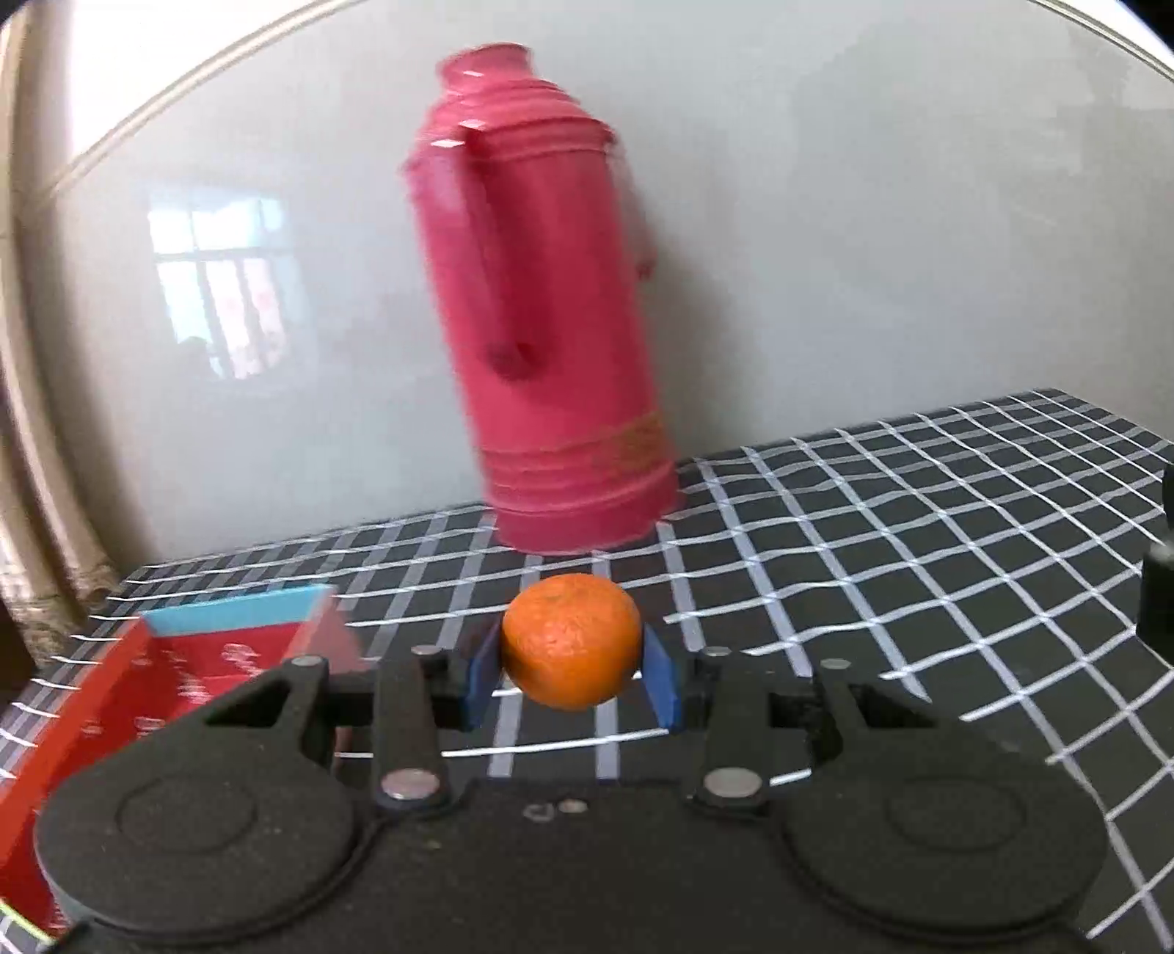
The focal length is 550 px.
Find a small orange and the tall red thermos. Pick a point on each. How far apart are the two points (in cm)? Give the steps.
Small orange: at (571, 641), depth ≈ 13.4 cm
Tall red thermos: at (547, 323), depth ≈ 32.3 cm
Gap across the image ≈ 14.3 cm
Depth gap = 32.3 − 13.4 = 18.9 cm
Total distance = √(gap across the image² + depth gap²) = √(14.3² + 18.9²) = 23.7 cm
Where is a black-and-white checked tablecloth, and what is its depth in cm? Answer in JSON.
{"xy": [916, 557], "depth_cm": 28.0}
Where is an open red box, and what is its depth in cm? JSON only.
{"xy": [139, 690], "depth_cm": 26.0}
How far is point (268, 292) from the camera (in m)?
0.46
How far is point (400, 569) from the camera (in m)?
0.41
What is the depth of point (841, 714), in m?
0.07
